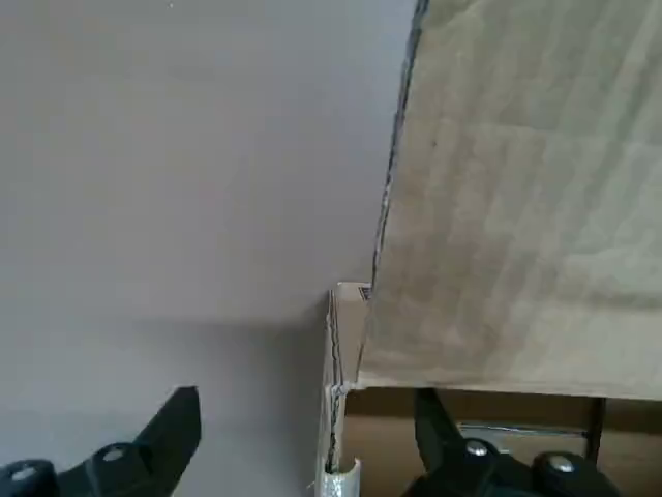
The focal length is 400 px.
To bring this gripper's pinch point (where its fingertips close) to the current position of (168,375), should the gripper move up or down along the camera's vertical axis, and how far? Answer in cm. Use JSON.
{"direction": "down", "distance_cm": 5.1}

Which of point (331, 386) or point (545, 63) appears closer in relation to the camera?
point (545, 63)

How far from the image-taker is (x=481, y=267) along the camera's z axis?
0.119 metres

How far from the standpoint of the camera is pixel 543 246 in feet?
0.385

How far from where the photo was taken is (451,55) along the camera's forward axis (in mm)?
91

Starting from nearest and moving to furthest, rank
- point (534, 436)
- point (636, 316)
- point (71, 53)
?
1. point (636, 316)
2. point (71, 53)
3. point (534, 436)

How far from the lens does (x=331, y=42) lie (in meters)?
0.317

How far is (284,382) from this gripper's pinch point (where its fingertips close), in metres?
0.195

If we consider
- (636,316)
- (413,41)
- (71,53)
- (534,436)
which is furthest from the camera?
(534,436)

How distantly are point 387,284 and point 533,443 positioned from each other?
1.026 feet

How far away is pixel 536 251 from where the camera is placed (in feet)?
0.387

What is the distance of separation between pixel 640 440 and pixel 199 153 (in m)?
0.443

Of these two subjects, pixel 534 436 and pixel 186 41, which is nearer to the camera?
pixel 186 41

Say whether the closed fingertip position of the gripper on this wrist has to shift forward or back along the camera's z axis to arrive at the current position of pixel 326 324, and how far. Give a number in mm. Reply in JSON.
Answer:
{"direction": "forward", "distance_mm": 179}

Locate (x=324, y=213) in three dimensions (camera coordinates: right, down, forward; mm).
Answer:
(-7, -30, 328)

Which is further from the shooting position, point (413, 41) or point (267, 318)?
point (267, 318)

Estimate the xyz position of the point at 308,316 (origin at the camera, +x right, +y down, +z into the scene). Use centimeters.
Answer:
(-2.0, 5.5, 33.4)

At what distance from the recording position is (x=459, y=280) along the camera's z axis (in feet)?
0.397

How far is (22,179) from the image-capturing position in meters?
0.322

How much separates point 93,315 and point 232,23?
0.264 meters

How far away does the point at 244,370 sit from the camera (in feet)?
1.107

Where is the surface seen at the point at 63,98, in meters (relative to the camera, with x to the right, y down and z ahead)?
(-0.215, -0.121, 0.318)

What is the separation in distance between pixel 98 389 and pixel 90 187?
17.0 cm

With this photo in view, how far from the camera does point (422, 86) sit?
3.66 inches

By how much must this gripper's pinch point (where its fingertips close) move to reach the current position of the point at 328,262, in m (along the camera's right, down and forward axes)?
(0.005, -0.045, 0.176)

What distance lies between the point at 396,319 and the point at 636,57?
9.0cm

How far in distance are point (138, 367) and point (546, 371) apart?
31.5cm
